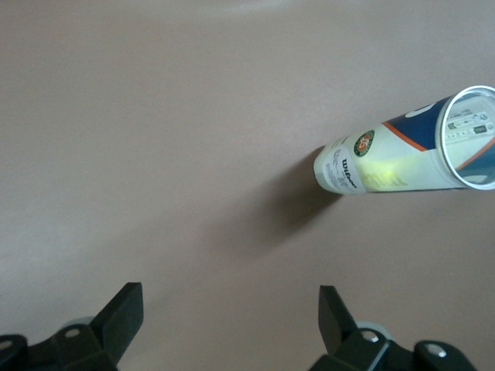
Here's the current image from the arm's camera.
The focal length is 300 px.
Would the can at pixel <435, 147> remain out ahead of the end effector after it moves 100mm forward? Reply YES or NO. NO
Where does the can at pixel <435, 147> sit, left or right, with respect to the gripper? right
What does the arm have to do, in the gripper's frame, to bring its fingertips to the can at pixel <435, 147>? right by 143mm / up by 87mm / forward by 56mm
